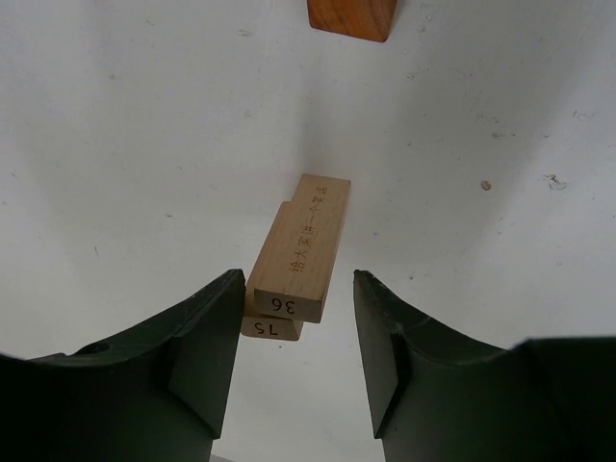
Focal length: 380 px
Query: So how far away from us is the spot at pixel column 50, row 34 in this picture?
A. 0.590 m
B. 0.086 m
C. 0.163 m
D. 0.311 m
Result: C
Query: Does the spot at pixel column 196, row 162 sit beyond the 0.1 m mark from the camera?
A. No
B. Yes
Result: B
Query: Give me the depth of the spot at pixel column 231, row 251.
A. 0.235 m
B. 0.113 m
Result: A
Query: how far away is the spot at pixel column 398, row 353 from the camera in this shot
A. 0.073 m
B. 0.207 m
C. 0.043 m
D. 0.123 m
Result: A
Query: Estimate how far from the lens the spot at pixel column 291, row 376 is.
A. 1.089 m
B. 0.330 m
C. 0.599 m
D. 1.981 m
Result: B
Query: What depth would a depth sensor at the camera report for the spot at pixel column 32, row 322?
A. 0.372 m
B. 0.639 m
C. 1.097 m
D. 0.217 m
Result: A
